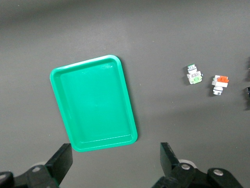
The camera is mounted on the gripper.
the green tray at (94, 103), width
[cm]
26.4
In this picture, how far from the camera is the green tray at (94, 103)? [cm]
57.3
